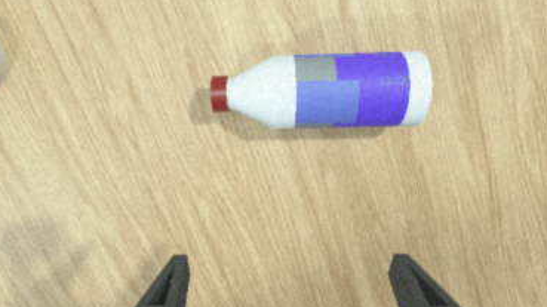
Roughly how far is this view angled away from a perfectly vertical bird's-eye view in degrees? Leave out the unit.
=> 17
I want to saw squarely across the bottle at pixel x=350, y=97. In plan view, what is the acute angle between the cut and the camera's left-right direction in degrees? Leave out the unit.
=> 88
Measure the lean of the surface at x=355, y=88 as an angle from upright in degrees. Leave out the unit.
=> 79
